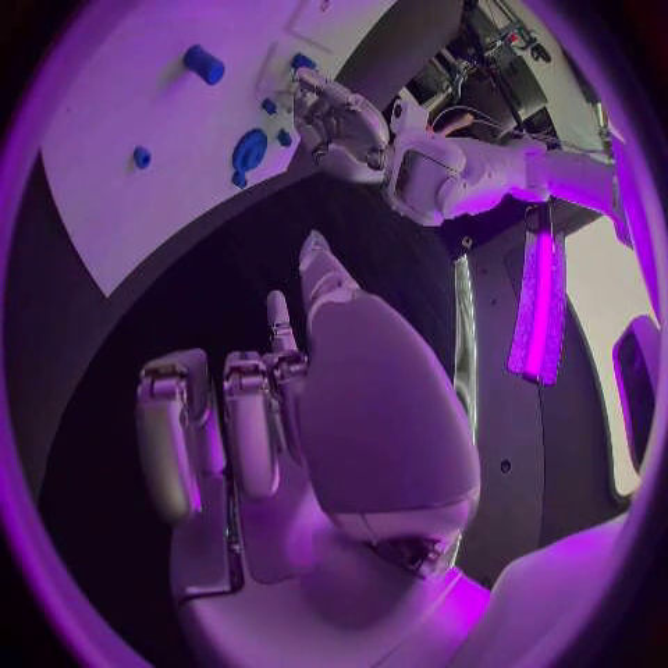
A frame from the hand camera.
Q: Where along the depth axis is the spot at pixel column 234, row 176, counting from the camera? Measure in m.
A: 0.225 m
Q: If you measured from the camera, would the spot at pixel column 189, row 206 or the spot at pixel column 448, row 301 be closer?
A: The spot at pixel column 189, row 206
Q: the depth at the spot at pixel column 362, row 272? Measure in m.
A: 1.041 m
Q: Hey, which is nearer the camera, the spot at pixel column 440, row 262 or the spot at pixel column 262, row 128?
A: The spot at pixel column 262, row 128
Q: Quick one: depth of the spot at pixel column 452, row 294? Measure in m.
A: 1.877 m
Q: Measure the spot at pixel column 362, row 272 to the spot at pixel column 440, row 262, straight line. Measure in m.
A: 1.415 m
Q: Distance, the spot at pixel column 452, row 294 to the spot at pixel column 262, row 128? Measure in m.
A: 2.279 m
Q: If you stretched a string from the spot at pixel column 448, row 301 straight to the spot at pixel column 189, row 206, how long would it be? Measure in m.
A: 2.118 m
